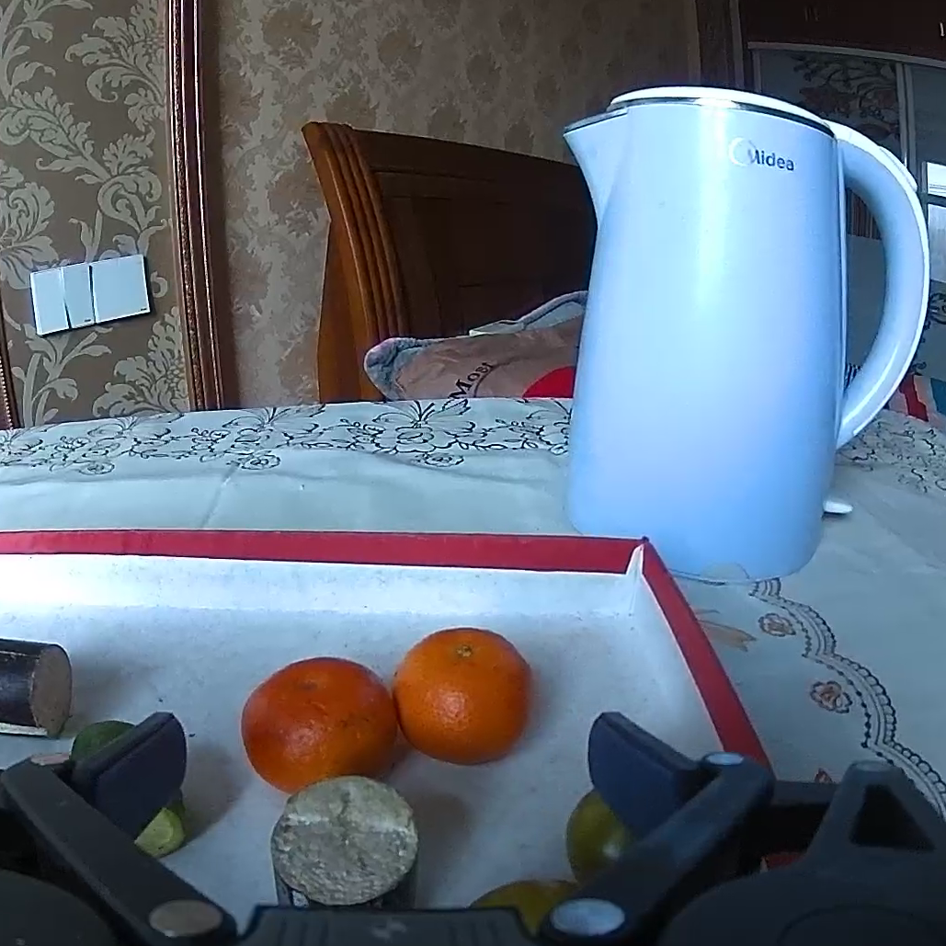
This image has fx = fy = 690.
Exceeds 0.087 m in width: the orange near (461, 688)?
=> no
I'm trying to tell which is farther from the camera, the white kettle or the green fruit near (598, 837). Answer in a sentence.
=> The white kettle lies farther out.
